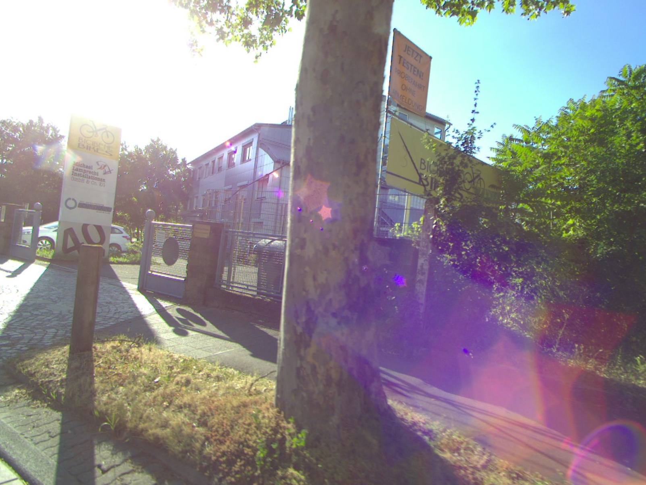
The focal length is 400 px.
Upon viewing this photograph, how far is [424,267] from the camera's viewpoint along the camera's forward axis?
17.6ft

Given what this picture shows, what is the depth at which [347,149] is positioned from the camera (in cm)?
237

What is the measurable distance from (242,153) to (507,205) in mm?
31044

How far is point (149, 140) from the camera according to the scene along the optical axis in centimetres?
5171

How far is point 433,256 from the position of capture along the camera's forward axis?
525cm

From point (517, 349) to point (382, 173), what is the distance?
545 cm

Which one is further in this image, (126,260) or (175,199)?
(175,199)

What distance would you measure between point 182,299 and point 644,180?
9.84 m

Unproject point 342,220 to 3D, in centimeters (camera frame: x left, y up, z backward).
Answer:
(-12, 13, -239)

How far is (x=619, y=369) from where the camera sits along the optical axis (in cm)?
587

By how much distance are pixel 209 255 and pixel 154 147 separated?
46.5 meters

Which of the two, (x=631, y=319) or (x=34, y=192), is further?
(x=34, y=192)

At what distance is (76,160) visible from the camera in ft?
49.1

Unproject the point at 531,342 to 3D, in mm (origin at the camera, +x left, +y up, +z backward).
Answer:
(-3830, -1757, -7086)

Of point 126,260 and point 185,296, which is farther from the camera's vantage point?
point 126,260

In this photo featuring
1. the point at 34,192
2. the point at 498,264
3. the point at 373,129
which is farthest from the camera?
the point at 34,192

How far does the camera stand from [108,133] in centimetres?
1579

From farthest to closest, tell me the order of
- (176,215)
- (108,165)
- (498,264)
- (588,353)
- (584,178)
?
(176,215) > (108,165) > (584,178) > (588,353) > (498,264)

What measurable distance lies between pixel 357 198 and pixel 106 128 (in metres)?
16.2

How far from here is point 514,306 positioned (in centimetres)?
769

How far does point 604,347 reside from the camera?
7.71m

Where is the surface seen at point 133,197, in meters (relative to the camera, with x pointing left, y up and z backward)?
(21.85, 5.01, -47.39)

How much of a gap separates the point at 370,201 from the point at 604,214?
794cm
